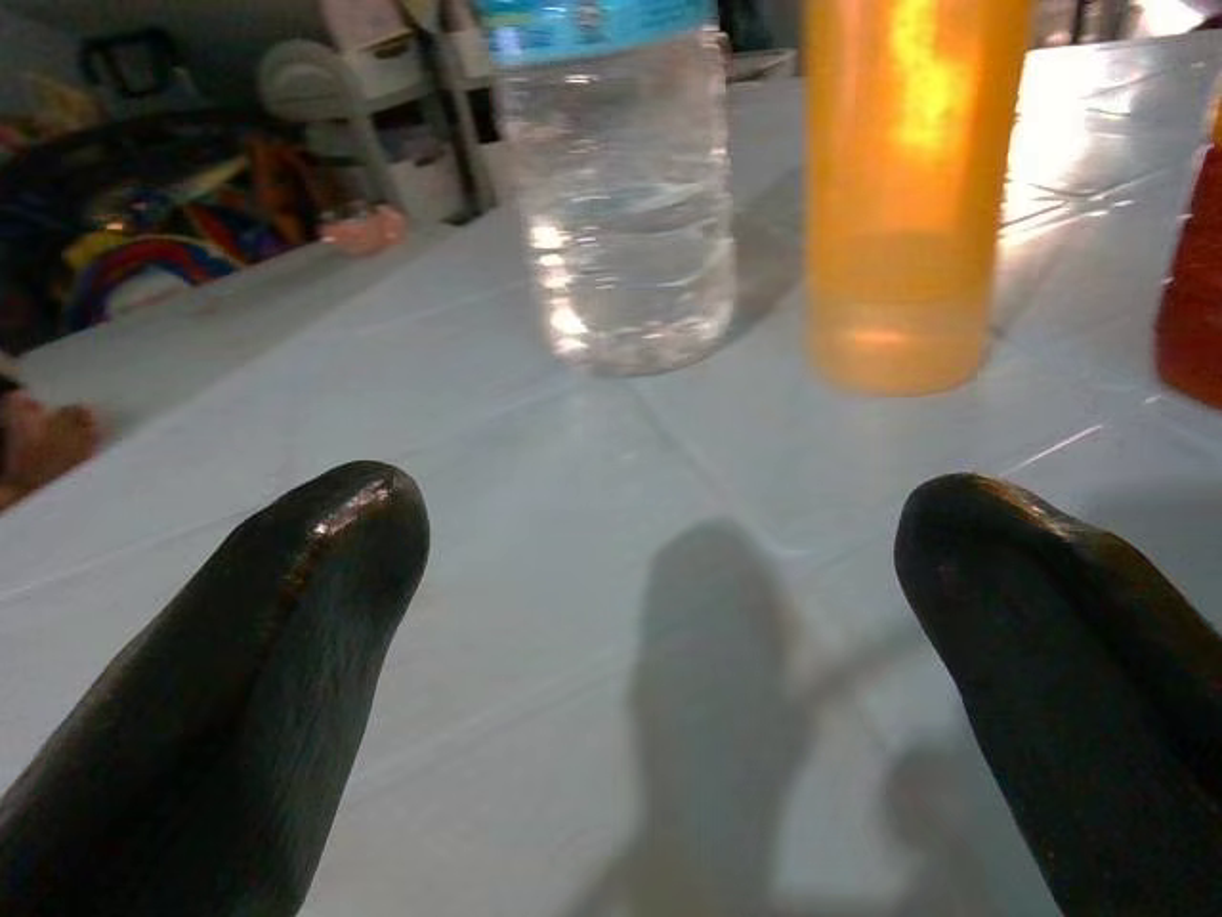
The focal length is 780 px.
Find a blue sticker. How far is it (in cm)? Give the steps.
Position in the image: (527, 29)
Edge pixels: (487, 33), (680, 33)
Apparent span = 680 - 487 = 193 px
Physical span ≈ 5.3 cm
Depth = focal length × physical span / apparent span = 780 × 5.3 / 193 = 21.4 cm
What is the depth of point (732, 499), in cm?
20.2
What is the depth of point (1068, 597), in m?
0.071
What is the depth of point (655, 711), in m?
0.150
